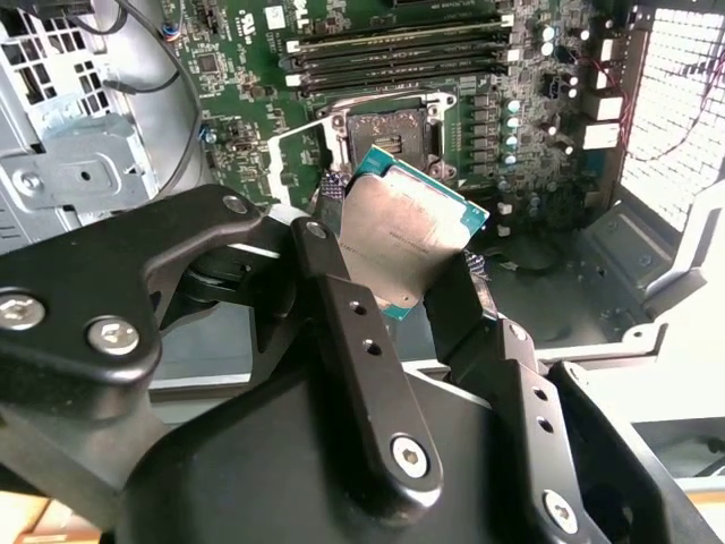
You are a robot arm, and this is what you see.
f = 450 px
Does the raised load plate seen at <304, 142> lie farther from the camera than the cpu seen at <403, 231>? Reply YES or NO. YES
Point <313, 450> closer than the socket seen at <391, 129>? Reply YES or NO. YES
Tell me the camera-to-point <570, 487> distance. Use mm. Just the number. 73
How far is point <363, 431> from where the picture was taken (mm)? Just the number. 65
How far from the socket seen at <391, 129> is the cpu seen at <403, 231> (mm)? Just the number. 219
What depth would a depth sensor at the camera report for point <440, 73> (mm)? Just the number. 315
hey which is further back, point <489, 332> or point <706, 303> point <706, 303>
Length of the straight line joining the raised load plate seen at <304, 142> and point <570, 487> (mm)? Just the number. 313
